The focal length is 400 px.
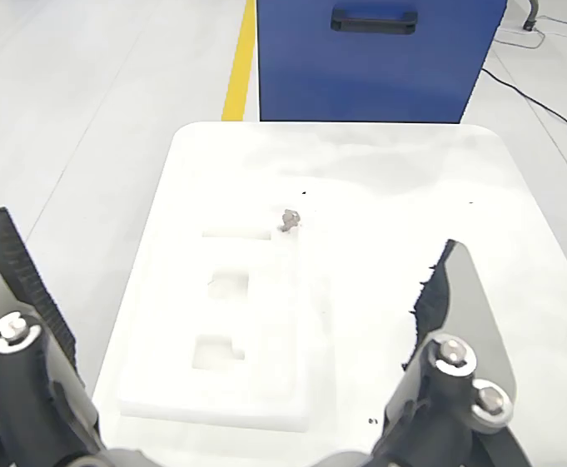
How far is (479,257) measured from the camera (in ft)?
1.88

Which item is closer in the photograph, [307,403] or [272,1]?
[307,403]

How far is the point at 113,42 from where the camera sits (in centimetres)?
222.6

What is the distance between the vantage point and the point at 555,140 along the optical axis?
1738mm

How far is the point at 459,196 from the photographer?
64.8 centimetres

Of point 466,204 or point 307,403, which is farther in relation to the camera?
point 466,204

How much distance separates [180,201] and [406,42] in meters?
0.48

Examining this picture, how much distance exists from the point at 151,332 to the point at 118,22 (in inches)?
102.29

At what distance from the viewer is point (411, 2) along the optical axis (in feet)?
2.17

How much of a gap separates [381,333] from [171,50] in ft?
7.08

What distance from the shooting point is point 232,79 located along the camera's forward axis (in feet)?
6.46

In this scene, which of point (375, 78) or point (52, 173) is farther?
point (52, 173)

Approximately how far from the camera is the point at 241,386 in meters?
0.41

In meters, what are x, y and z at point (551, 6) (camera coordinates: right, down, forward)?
(1.711, -1.445, 2.585)

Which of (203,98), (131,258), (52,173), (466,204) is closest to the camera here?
(466,204)

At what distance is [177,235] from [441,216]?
0.39 metres

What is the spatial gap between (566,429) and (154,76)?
208.9 centimetres

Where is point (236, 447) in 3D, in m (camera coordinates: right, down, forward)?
(-0.047, 0.217, 0.402)

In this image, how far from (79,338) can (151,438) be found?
0.83 metres

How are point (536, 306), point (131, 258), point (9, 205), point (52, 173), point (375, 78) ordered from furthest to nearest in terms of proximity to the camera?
1. point (52, 173)
2. point (9, 205)
3. point (131, 258)
4. point (375, 78)
5. point (536, 306)

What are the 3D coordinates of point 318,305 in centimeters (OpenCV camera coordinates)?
(4.4, 9.0, 51.5)

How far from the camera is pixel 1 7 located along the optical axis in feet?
8.56

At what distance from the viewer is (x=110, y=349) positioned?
43.5 centimetres
